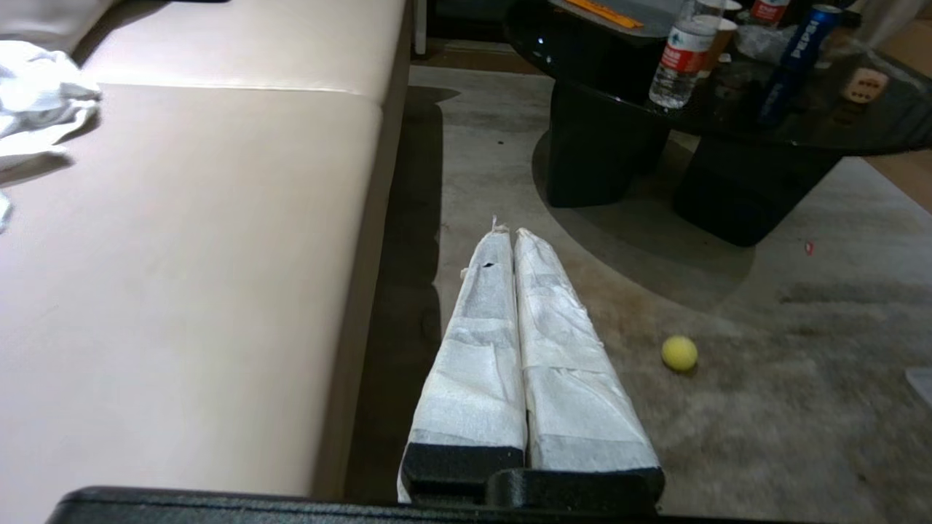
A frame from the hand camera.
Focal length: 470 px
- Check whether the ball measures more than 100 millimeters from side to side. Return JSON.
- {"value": false}
